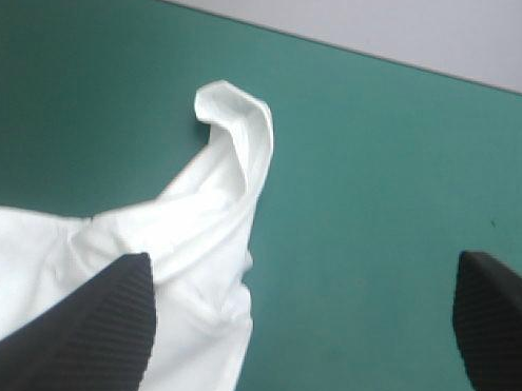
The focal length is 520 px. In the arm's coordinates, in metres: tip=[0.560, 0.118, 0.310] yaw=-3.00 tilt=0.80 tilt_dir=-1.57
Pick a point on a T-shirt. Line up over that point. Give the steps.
T-shirt: pixel (224, 189)
Where the gripper would land: (243, 349)
Error right in the image ≈ -0.020 m
Error up in the image ≈ 0.093 m
Image right, in the arm's axes = (cos(yaw), sin(yaw)) = (cos(-3.00), sin(-3.00)) = (-0.990, -0.141)
Image up, in the arm's axes = (-sin(yaw), cos(yaw)) = (0.141, -0.990)
Move = error right × image right + error up × image up = -0.020 × (-0.990, -0.141) + 0.093 × (0.141, -0.990) = (0.033, -0.089) m
Target = tip + move = (0.560, 0.118) + (0.033, -0.089) = (0.593, 0.029) m
Length of the move = √(0.033² + (-0.089)²) = 0.095 m
Lined up already (within 0.02 m)? 0.095 ≥ 0.02, so no
